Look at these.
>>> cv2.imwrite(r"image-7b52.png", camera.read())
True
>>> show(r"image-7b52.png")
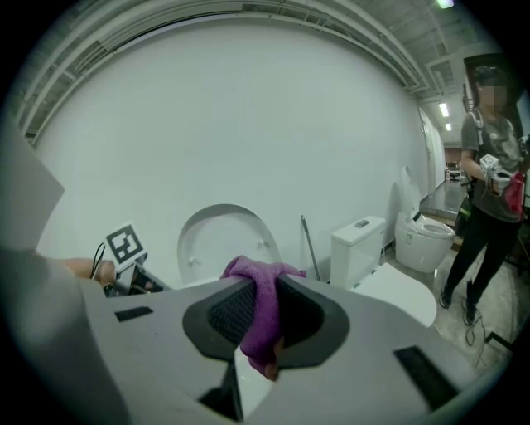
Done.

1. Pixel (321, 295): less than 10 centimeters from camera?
yes
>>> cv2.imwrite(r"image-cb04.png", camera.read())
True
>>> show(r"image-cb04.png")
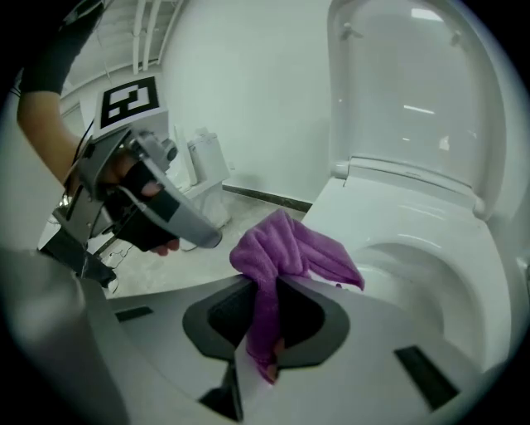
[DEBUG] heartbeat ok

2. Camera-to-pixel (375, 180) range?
20.9 centimeters
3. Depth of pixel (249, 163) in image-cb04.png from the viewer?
106.9 centimeters
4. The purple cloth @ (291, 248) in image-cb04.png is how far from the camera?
11.2 centimeters
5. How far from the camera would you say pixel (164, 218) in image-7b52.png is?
60.0 centimeters
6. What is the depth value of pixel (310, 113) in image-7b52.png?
71.2 centimeters
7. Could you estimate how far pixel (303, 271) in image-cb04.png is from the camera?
10.9 centimeters
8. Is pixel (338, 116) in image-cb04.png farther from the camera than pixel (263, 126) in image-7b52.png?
no
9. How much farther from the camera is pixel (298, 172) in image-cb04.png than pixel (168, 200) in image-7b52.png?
19.9 centimeters
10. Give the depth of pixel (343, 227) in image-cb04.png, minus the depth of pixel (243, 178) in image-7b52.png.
-51.8 centimeters
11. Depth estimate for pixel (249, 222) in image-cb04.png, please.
100.4 centimeters
